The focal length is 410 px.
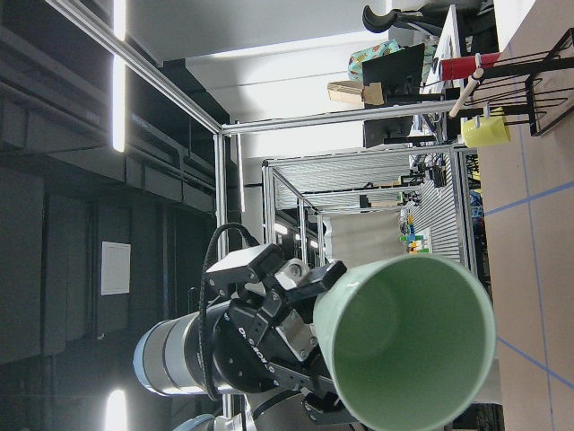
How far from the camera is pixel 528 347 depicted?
1070 millimetres

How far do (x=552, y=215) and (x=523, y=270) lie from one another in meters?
0.255

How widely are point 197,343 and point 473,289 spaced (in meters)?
0.241

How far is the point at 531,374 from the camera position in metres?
1.065

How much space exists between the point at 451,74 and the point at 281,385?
48.58 inches

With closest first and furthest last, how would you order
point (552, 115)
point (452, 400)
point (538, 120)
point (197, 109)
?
point (452, 400), point (552, 115), point (538, 120), point (197, 109)

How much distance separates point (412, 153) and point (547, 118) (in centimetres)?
117.7

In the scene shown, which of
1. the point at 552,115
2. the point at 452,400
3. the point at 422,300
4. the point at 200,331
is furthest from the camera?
the point at 552,115

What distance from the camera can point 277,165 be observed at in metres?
2.194

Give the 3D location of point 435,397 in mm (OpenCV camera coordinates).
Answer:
(67, 83, 187)

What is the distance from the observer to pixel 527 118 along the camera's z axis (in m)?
0.962

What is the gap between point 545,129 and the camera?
85.4cm

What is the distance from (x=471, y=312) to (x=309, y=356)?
123mm

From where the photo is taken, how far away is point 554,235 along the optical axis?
34.41 inches

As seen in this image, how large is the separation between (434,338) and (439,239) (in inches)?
91.66

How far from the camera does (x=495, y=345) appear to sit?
0.176m

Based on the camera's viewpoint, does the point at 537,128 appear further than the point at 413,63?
No

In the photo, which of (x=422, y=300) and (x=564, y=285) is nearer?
(x=422, y=300)

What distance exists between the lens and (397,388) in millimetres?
205

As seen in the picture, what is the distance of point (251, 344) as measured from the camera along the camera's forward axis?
0.957 feet

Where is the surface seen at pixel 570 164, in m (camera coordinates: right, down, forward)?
(0.537, -0.093, 0.781)

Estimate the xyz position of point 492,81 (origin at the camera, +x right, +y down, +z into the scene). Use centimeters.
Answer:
(57.8, -37.3, 116.1)

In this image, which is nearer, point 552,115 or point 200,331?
point 200,331
